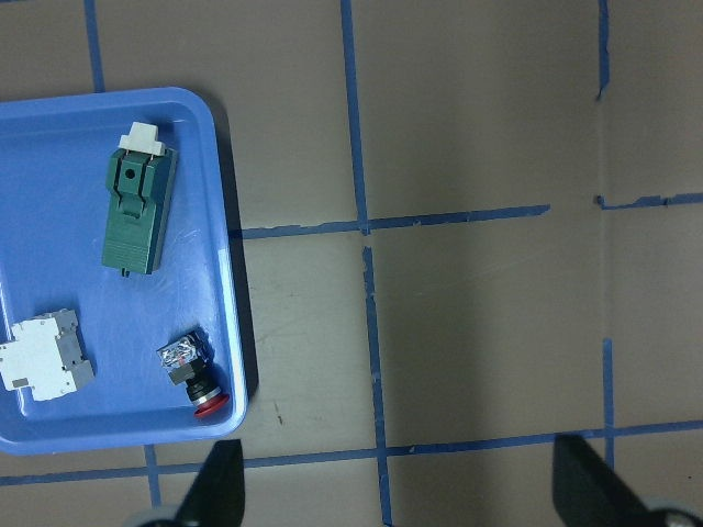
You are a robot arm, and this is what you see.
Find the distance between the point at (522, 414) and the camera. I need it in cm. Roughly 53.2 cm.
Find the distance between the point at (159, 344) and the camera. I need it in cm. Roughly 51.7 cm.
Find the distance between the point at (51, 365) and the camera. I need it in cm. Roughly 48.1 cm.
Find the distance between the point at (108, 45) and the camera. I need it in cm. Roughly 48.1 cm.
Find the distance between the point at (682, 135) and the camera. I need it in cm. Roughly 50.2 cm.
